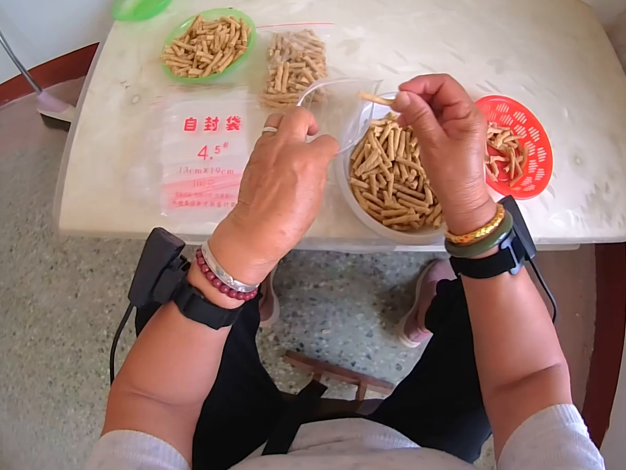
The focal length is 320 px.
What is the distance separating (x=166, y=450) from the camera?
20.8 cm

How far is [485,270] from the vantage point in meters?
0.265

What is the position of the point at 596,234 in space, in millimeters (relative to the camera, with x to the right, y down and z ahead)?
(542, 6, 434)

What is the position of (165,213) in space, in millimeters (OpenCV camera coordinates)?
(-212, -30, 427)

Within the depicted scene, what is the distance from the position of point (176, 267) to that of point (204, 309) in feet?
0.138

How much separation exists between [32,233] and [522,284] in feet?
4.711

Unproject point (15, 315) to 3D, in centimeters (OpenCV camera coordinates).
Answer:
(-122.8, 35.5, 86.7)

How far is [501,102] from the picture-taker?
41.5 centimetres

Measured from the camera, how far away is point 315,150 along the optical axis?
0.830ft

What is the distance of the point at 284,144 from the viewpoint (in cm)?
24.8

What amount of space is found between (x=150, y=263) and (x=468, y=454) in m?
0.462

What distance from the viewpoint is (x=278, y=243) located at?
0.826 ft

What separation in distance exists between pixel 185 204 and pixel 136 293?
0.205 m

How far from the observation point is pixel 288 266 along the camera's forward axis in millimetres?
859

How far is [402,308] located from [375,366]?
181 millimetres

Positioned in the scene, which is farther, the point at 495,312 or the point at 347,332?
the point at 347,332

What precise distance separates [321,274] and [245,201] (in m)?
0.627

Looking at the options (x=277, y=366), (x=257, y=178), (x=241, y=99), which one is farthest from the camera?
(x=277, y=366)

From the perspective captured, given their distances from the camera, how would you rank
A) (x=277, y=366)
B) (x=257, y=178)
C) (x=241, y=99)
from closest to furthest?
1. (x=257, y=178)
2. (x=241, y=99)
3. (x=277, y=366)

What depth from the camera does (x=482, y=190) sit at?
24.8 centimetres

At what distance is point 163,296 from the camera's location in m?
0.253

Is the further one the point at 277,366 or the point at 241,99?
the point at 277,366
